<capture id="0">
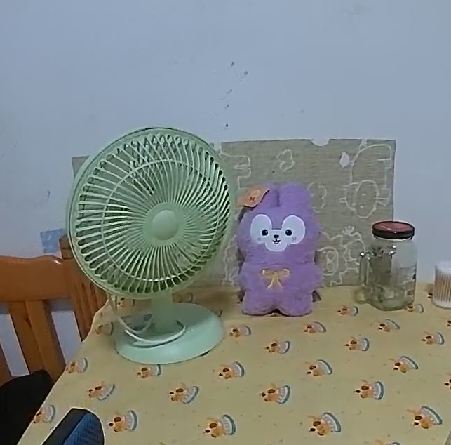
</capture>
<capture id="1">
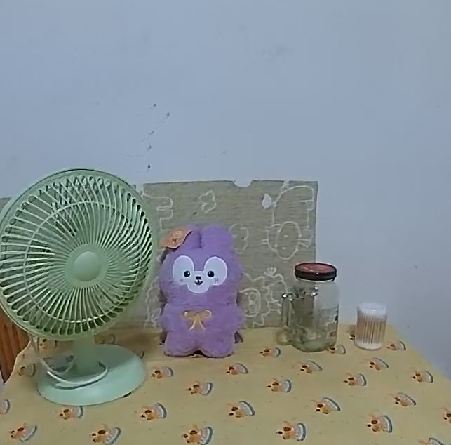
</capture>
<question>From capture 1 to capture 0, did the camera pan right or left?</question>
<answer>left</answer>
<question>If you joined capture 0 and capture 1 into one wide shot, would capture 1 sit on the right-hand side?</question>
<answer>yes</answer>
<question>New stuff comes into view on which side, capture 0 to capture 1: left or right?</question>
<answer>right</answer>
